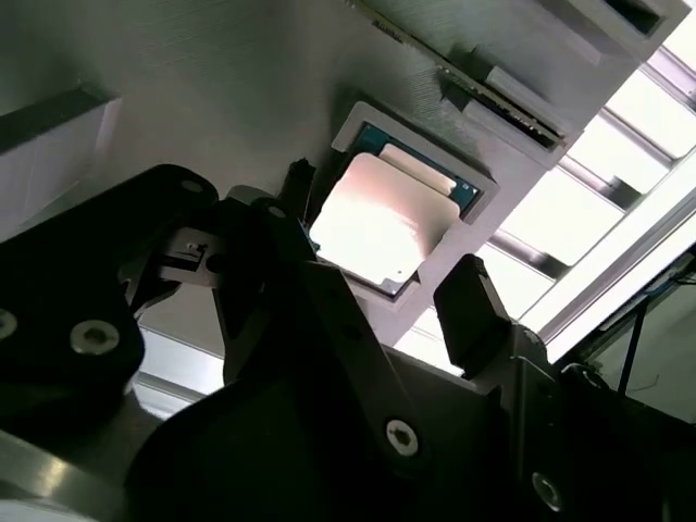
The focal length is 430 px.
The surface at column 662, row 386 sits 49.4in from the camera.
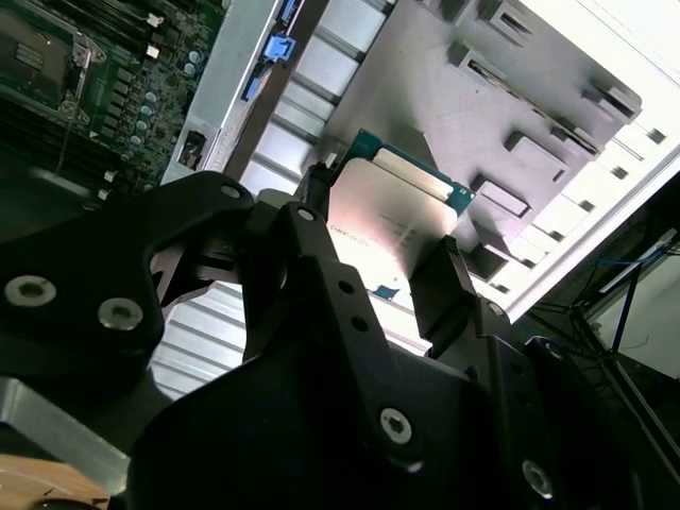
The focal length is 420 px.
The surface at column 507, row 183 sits 15.0in from the camera.
